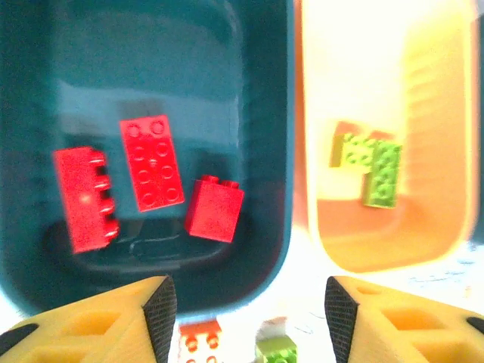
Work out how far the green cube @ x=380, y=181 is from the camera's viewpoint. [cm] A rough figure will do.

28 centimeters

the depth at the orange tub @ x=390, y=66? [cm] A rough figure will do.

29 centimeters

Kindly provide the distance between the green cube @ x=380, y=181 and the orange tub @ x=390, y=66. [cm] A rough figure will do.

12 centimeters

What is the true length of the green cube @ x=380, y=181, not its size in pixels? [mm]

63 millimeters

